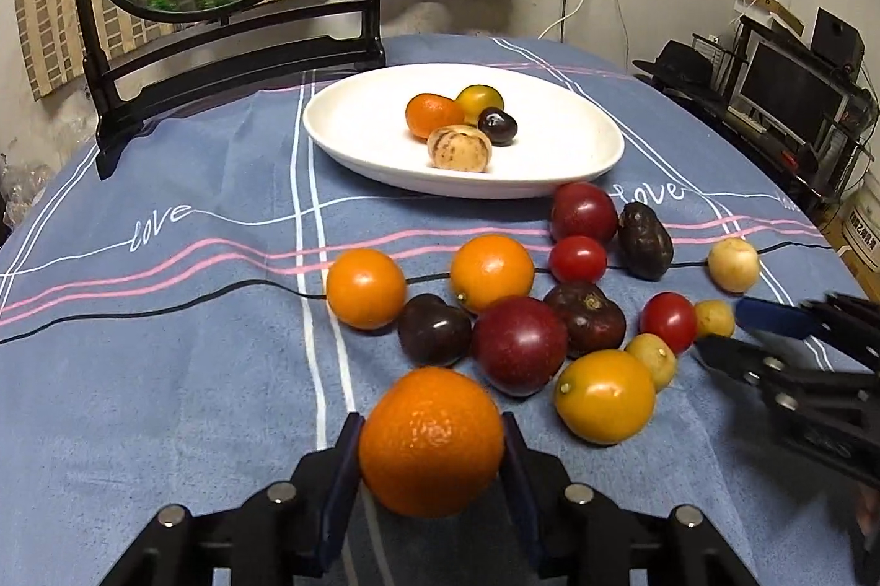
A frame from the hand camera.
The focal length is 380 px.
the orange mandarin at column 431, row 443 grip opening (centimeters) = 4.3
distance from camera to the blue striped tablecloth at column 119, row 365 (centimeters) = 15.2
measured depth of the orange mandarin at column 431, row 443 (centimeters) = 9.3
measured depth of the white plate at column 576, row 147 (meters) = 0.278
